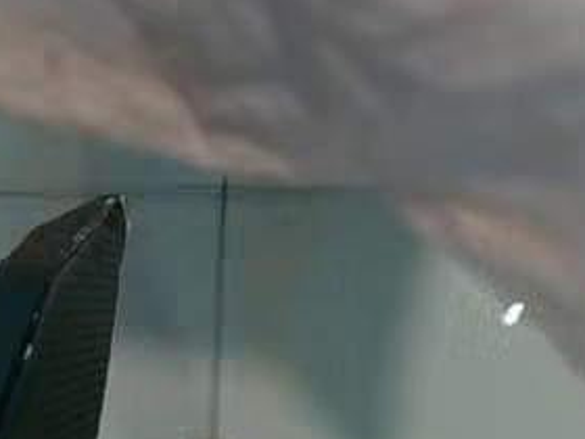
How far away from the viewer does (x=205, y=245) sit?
0.801 m

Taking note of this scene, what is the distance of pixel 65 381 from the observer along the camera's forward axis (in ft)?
0.293

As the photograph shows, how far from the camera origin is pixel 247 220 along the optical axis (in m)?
0.802

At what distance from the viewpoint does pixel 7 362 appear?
80 millimetres
